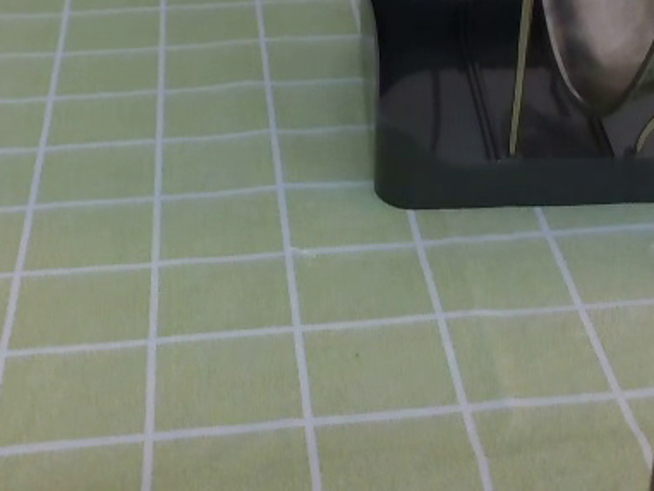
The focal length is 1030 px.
<question>In this image, which is closer: the surface at (230, 361) or the surface at (378, 7)?</question>
<answer>the surface at (230, 361)</answer>
<question>In this image, which is closer: the surface at (344, 9) or the surface at (112, 316)?</question>
<answer>the surface at (112, 316)</answer>
<question>Find the depth of the surface at (74, 471).</question>
<answer>about 32.2 cm</answer>
<question>how far away is the surface at (169, 356) from the camera in this shot</question>
<answer>about 36.0 cm</answer>
<question>Let me check the distance from the surface at (208, 450) to the surface at (169, 356).</question>
<answer>about 4.6 cm</answer>
<question>How far back from the lens is the surface at (208, 450)?</question>
<answer>about 32.7 cm</answer>
